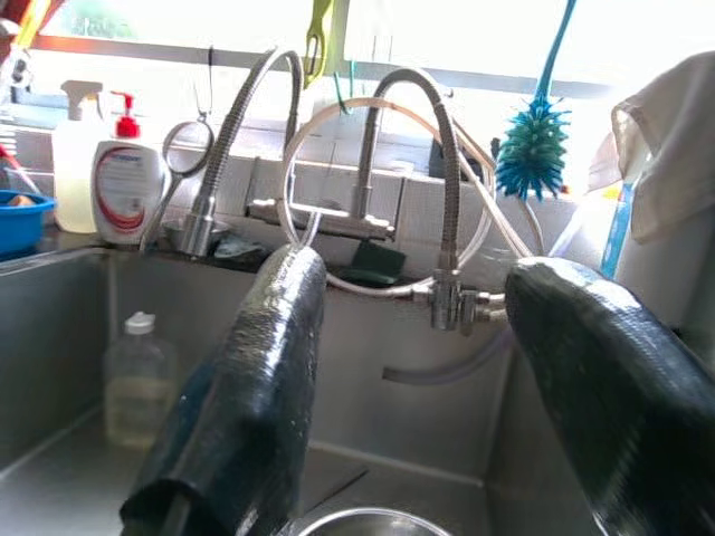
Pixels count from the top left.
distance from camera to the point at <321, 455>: 22 inches
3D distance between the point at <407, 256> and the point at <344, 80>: 9 inches
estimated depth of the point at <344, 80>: 22 inches
